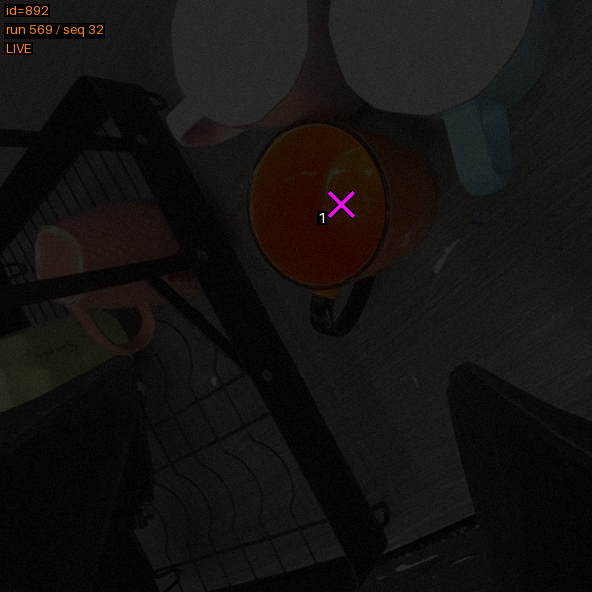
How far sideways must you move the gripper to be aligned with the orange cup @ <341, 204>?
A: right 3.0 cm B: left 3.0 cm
A
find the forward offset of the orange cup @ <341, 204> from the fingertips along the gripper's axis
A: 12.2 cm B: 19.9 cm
B
